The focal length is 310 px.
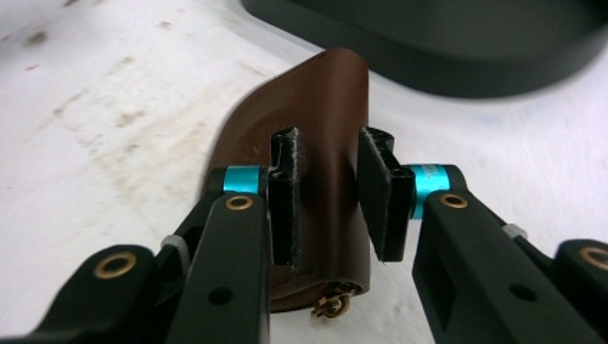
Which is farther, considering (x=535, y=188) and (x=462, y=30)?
(x=462, y=30)

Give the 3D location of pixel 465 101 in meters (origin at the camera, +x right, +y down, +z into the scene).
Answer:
(0.090, -0.040, 0.172)

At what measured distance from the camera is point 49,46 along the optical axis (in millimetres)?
314

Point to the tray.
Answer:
[459, 49]

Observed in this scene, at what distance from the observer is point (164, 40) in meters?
0.272

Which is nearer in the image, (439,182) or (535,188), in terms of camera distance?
(439,182)

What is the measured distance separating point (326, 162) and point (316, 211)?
1.7 cm

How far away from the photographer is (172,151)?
0.198m

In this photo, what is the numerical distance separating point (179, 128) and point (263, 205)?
155mm

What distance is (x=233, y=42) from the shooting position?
0.812 feet

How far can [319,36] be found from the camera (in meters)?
0.215

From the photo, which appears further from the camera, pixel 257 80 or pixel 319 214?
pixel 257 80

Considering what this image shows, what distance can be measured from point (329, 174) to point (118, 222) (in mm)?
138

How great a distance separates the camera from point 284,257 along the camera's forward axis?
0.088m

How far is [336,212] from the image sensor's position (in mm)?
100

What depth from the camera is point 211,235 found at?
6.5 cm

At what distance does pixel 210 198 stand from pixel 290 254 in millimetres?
27

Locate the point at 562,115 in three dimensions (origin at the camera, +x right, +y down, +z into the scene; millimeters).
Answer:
(131, -29, 156)

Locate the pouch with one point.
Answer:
(309, 113)
